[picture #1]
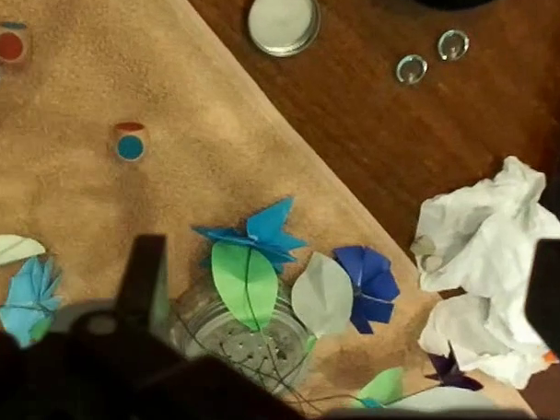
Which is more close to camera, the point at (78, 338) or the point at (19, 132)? point at (78, 338)
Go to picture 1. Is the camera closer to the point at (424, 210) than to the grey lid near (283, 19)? no
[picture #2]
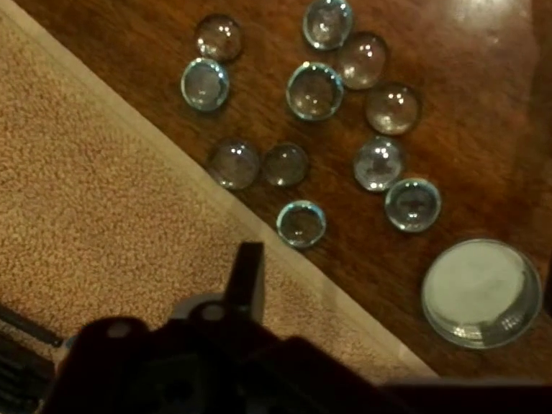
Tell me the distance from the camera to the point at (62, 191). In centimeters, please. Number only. 21.9
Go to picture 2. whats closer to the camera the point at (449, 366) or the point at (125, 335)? point at (125, 335)
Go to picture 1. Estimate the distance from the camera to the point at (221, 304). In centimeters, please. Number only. 44.9
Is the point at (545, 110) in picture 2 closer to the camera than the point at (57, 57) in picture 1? yes
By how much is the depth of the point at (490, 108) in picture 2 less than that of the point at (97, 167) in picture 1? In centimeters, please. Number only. 23.7
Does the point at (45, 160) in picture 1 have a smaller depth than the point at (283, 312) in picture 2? no
